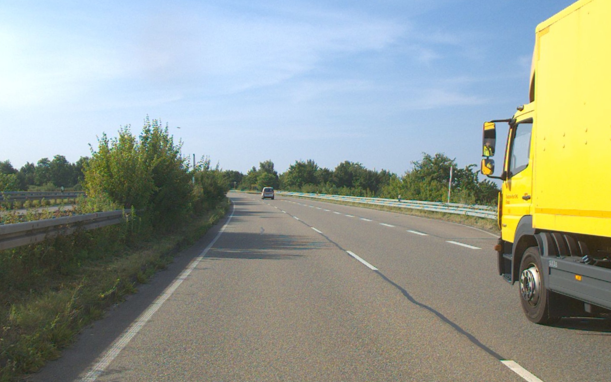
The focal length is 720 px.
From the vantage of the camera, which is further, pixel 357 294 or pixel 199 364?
pixel 357 294

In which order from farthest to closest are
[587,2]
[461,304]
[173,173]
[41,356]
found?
[173,173]
[461,304]
[587,2]
[41,356]

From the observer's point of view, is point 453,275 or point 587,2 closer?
point 587,2

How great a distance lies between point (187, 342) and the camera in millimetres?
7117

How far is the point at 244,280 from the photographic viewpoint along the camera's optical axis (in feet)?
40.0

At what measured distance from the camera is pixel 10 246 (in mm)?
8959

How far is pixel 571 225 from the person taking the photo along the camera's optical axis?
747 cm

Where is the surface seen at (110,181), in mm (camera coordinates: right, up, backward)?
(-4771, 234, -17396)

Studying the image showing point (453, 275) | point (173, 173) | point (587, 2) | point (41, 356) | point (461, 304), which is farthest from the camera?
point (173, 173)

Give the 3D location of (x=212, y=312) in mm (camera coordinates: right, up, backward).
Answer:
(-1166, -1445, -8938)

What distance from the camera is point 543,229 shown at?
847 centimetres

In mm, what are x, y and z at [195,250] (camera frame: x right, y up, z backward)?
(-2776, -1432, -17950)

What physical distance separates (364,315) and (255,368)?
115 inches

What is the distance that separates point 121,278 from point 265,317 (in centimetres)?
309

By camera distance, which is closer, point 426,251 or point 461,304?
point 461,304

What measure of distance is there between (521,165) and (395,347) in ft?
9.63

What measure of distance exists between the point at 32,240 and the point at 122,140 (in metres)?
8.73

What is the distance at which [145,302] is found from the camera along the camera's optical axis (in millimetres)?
9693

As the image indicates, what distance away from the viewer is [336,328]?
7.90 m

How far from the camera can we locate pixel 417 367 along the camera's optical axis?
6.20 m

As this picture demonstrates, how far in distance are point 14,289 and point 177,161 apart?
502 inches

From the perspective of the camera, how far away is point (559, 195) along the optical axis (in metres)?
8.09

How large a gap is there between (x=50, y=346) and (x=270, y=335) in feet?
7.28
